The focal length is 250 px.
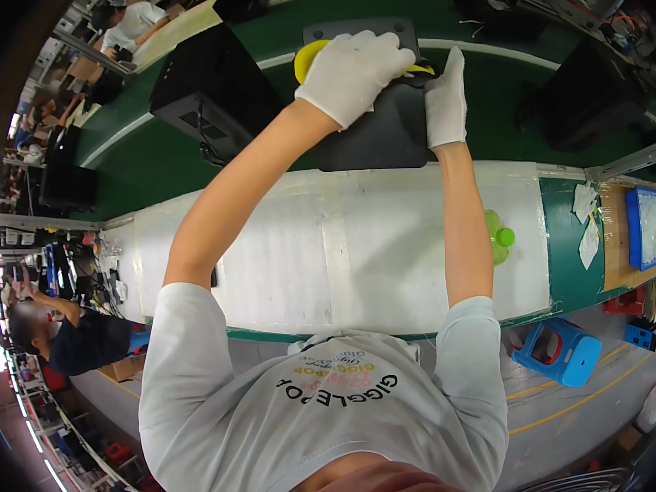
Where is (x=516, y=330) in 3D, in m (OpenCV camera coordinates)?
(1.175, 0.531, 1.187)

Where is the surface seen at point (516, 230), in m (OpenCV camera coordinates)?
(0.468, -0.039, 0.496)

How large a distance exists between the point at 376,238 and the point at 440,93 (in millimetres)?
384

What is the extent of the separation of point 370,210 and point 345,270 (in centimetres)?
15.1

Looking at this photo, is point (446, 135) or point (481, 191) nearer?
point (446, 135)

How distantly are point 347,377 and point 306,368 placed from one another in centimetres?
5.2

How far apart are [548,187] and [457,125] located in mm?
541

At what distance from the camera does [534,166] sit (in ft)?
1.605

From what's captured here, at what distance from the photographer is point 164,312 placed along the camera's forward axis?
0.203 meters

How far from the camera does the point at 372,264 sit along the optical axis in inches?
22.49

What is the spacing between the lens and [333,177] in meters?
0.591

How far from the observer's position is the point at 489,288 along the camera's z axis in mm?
270

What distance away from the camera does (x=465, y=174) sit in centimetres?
25.7

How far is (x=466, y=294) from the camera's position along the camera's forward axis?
283 millimetres

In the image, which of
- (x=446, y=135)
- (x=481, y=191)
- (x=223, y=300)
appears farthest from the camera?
(x=223, y=300)

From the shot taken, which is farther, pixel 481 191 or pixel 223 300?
pixel 223 300

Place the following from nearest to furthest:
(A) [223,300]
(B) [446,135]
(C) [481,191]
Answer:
(B) [446,135] < (C) [481,191] < (A) [223,300]

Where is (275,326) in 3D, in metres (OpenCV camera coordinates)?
(-0.137, 0.207, 0.618)

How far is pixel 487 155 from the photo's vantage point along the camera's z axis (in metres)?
0.527

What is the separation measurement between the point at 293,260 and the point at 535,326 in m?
1.389

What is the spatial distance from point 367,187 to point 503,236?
333mm

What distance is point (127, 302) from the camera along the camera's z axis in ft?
2.551

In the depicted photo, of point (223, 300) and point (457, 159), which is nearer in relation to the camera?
point (457, 159)
